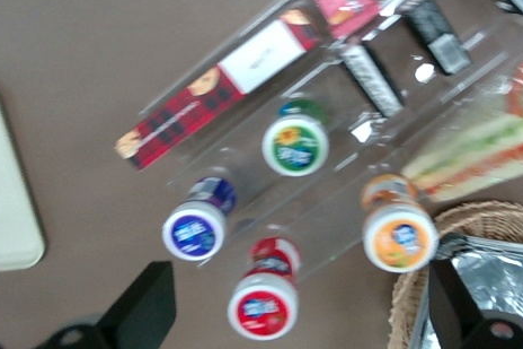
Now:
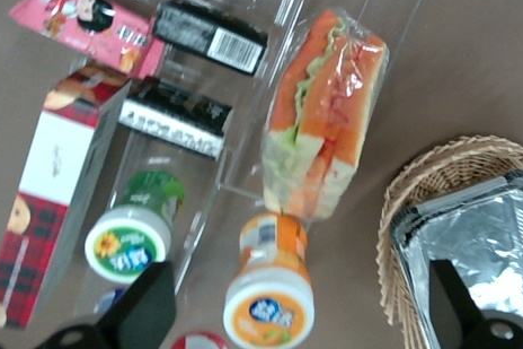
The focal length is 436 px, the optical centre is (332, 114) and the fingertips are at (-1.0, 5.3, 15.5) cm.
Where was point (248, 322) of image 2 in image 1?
[387, 237]
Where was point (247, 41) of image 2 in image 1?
[461, 52]
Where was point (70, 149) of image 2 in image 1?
[275, 56]
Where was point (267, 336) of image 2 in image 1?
[392, 254]
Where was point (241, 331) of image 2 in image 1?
[378, 242]
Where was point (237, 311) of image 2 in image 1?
[387, 225]
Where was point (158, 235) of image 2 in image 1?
[325, 149]
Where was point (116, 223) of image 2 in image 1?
[305, 124]
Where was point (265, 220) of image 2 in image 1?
[398, 180]
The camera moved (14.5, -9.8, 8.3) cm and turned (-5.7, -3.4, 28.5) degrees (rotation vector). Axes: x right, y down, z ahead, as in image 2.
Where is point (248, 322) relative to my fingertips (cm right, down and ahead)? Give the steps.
Match in image 1: (387, 237)
Lens distortion: small
With the camera's turn undone = (387, 237) rotated by (5.7, 3.4, -28.5) degrees = (453, 147)
Shift in x = 453 - 248 = 205 px
Pixels from centre = 453 - 332 = 121 px
Depth = (focal length × move right - pixels from centre × move ahead) / shift = (436 × 14.5 - 121 × 8.3) / 205 = (6322 - 1004.3) / 205 = 5317.7 / 205 = 25.9 cm
Right of the camera = (x - centre x) × depth / focal length = (248 - 332) × 25.9 / 436 = -5.0 cm
Down from the camera = (y - centre y) × depth / focal length = (322 - 114) × 25.9 / 436 = 12.4 cm
Offset = (right, down, depth) - fingertips = (-5.0, 12.4, 25.9) - (-1.0, 5.3, 15.5) = (-4.0, 7.1, 10.4) cm
Is that point where the fingertips would close? no
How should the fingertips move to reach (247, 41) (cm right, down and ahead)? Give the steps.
Match in image 1: (461, 52)
Lens distortion: small
With the camera's turn undone = (461, 52) rotated by (5.7, 3.4, -28.5) degrees = (434, -56)
Shift in x = 434 - 247 = 187 px
Pixels from centre = 434 - 332 = 102 px
Depth = (focal length × move right - pixels from centre × move ahead) / shift = (436 × 14.5 - 102 × 8.3) / 187 = (6322 - 846.6) / 187 = 5475.4 / 187 = 29.3 cm
Right of the camera = (x - centre x) × depth / focal length = (247 - 332) × 29.3 / 436 = -5.7 cm
Down from the camera = (y - centre y) × depth / focal length = (41 - 114) × 29.3 / 436 = -4.9 cm
Offset = (right, down, depth) - fingertips = (-5.7, -4.9, 29.3) - (-1.0, 5.3, 15.5) = (-4.7, -10.2, 13.8) cm
Is that point where the fingertips would close? no
